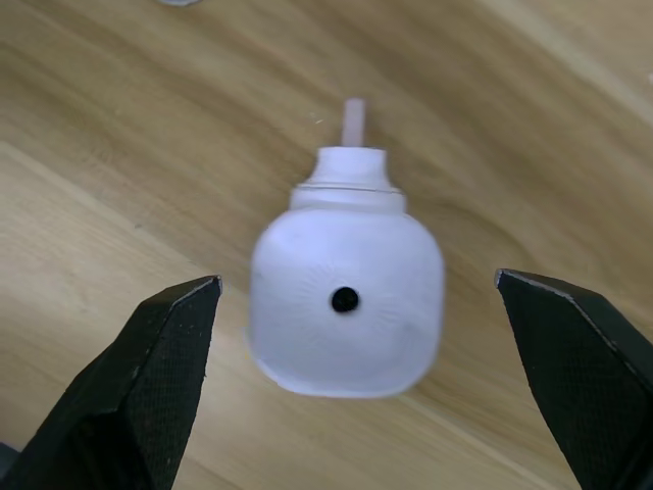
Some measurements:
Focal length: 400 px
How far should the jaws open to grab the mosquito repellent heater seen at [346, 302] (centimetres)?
5.0 centimetres.
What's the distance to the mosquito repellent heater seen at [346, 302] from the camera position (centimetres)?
10.5 centimetres.
